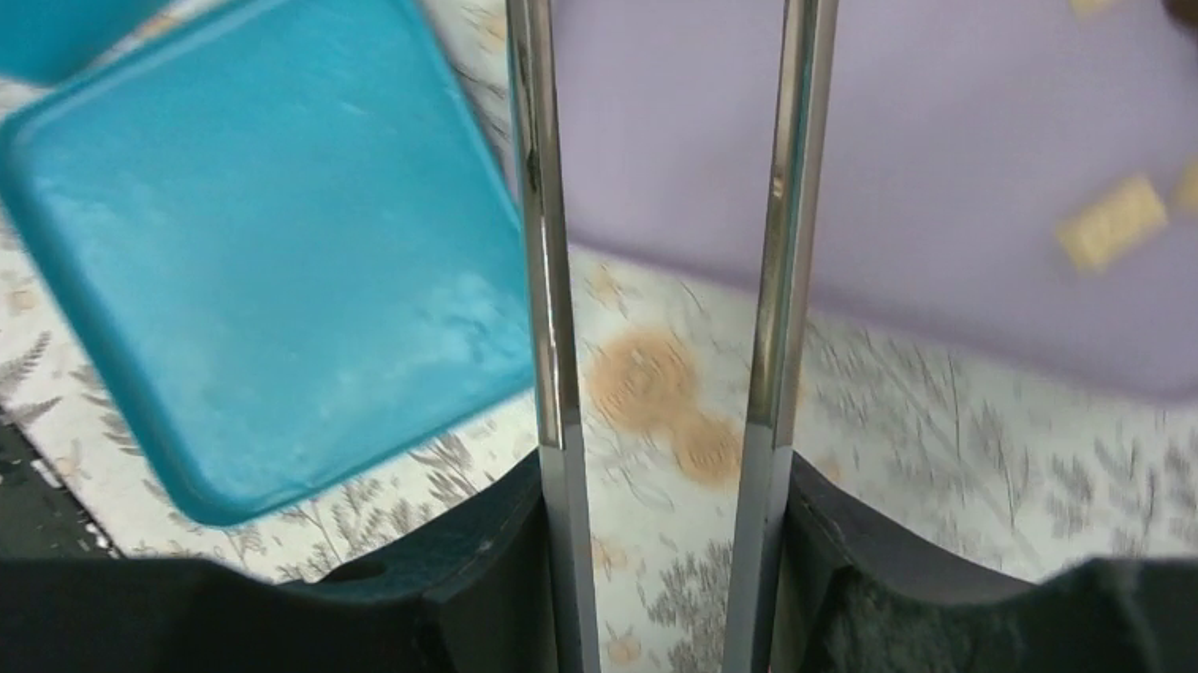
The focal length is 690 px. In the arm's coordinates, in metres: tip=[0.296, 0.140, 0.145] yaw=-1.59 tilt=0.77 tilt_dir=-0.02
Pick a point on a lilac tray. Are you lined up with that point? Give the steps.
Lilac tray: pixel (1005, 105)
Where the gripper would land if it went straight down: (671, 372)
Error right in the picture ≈ 0.132 m
Error up in the picture ≈ 0.106 m
Picture right, in the arm's axes = (cos(yaw), sin(yaw)) = (cos(-1.59), sin(-1.59)) = (-0.019, -1.000)
Picture up, in the arm's axes = (-sin(yaw), cos(yaw)) = (1.000, -0.019)
Move = error right × picture right + error up × picture up = 0.132 × (-0.019, -1.000) + 0.106 × (1.000, -0.019) = (0.103, -0.134) m
Target = tip + move = (0.296, 0.140) + (0.103, -0.134) = (0.399, 0.006) m
Length of the move = √(0.103² + (-0.134)²) = 0.169 m
Lined up (within 0.02 m)? 0.169 ≥ 0.02, so no
